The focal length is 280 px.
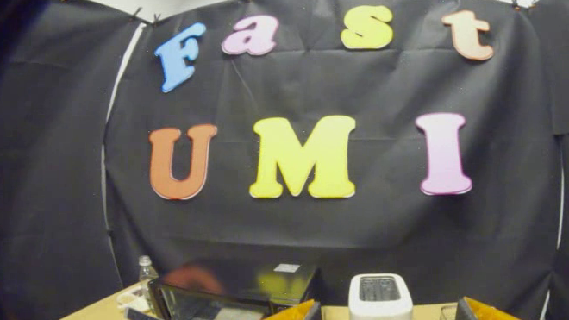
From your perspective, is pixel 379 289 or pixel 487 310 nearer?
pixel 487 310

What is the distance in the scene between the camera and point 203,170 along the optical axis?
967 millimetres

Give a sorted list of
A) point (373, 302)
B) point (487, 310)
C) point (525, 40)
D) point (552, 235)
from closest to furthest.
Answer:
point (487, 310) < point (373, 302) < point (552, 235) < point (525, 40)

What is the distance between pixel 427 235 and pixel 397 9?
0.997 m

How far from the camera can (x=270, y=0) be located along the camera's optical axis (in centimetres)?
102.9

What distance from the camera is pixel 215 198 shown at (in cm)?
95.0

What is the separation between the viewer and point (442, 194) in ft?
2.399

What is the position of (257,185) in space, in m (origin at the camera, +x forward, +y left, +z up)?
(0.925, 0.093, -0.095)

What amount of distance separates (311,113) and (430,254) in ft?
2.144

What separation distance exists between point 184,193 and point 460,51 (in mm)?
1144

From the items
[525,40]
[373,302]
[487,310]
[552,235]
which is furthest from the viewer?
[525,40]

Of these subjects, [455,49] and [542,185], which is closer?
[542,185]

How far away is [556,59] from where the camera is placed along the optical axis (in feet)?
1.794

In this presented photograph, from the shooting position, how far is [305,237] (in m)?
0.852

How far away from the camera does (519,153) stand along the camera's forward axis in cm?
64.8

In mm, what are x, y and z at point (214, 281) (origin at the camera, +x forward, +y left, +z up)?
(540, 173, -284)

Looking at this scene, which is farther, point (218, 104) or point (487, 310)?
point (218, 104)

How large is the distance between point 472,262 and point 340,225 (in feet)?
1.487

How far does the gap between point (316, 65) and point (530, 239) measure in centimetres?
100.9

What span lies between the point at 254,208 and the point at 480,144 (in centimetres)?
77.7

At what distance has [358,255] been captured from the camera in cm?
78.9

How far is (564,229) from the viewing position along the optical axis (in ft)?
1.648

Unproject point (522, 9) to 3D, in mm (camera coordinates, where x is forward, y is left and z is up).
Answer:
(691, -901, 835)
